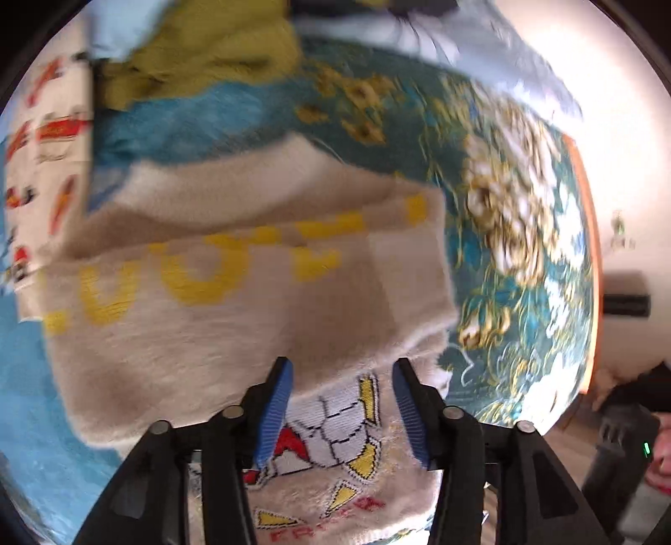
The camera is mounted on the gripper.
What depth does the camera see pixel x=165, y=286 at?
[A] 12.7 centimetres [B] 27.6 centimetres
A
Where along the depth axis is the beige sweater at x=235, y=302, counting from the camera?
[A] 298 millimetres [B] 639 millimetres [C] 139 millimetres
C
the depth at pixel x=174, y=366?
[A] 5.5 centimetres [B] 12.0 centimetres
B
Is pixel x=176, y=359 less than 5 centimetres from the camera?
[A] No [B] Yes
A
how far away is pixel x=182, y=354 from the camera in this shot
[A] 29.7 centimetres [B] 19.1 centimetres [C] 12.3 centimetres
C
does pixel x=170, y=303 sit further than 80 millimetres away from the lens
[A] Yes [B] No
A
